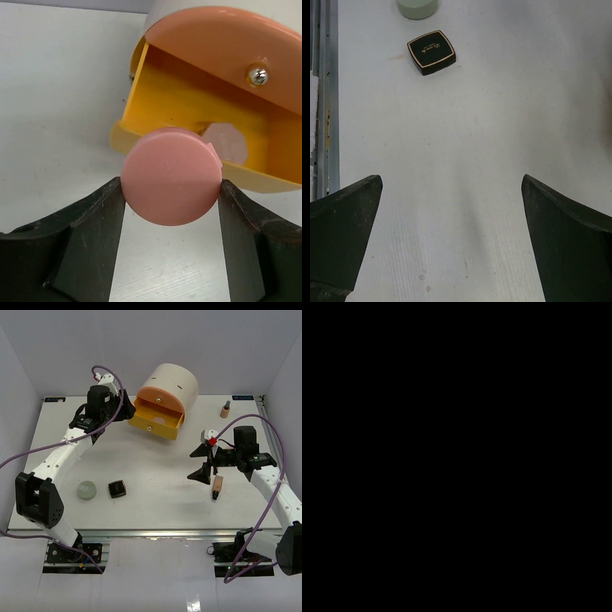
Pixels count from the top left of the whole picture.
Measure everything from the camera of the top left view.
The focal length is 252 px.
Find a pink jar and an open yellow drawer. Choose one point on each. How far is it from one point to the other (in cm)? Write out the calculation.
Pink jar: pixel (170, 173), depth ≈ 13.6 cm
Open yellow drawer: pixel (192, 108), depth ≈ 33.8 cm
Gap in the image plane ≈ 7.6 cm
Depth gap = 33.8 - 13.6 = 20.2 cm
Distance = √(gap in the image plane² + depth gap²) = √(7.6² + 20.2²) = 21.6 cm
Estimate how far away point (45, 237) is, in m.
0.063
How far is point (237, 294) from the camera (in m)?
0.094
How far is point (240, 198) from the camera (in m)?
0.107
